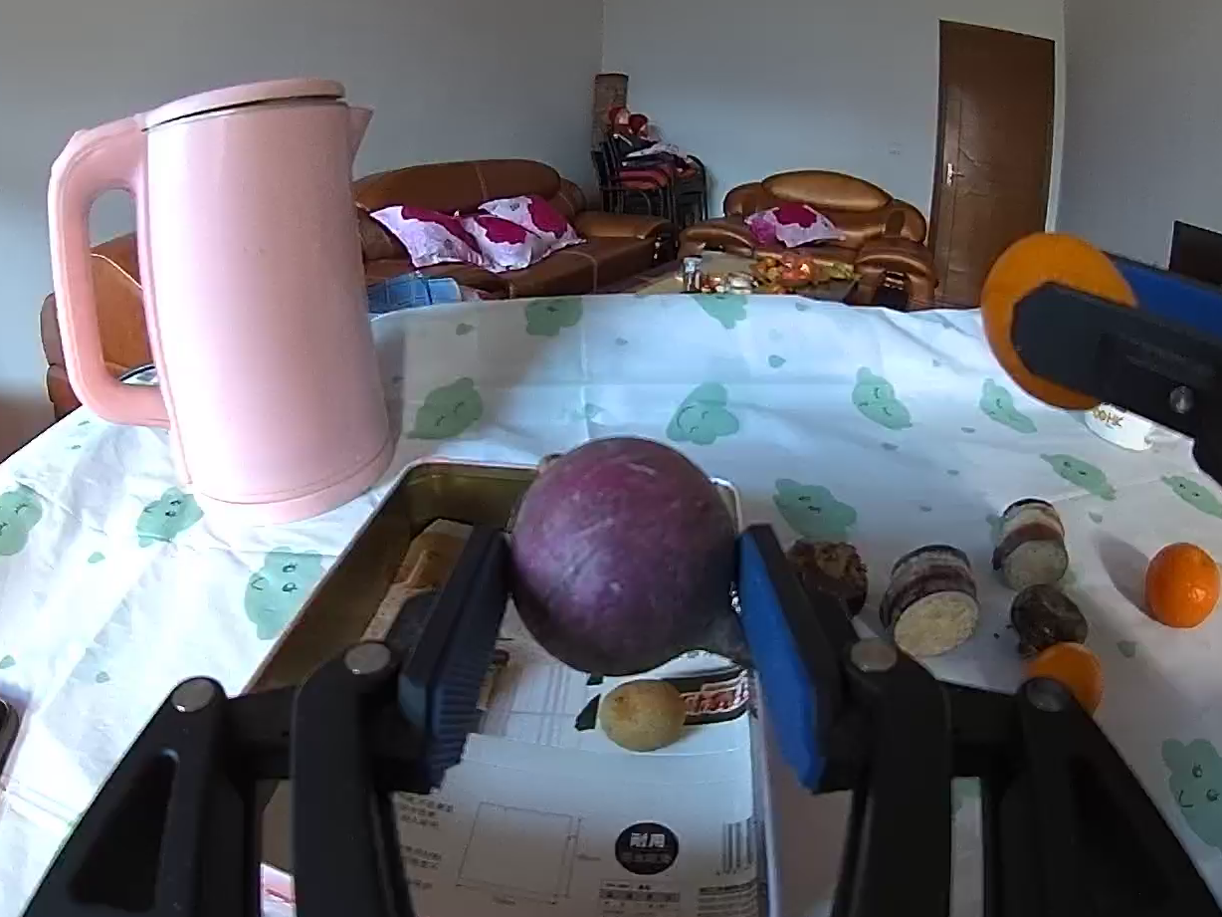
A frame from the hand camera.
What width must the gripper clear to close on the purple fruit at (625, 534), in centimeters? around 4.1cm
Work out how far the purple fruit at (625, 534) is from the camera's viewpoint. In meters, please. around 0.103m
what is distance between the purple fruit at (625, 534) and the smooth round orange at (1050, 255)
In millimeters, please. around 103mm
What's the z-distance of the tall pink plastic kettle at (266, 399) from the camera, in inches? around 10.8in
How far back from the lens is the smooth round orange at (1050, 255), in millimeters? around 102mm
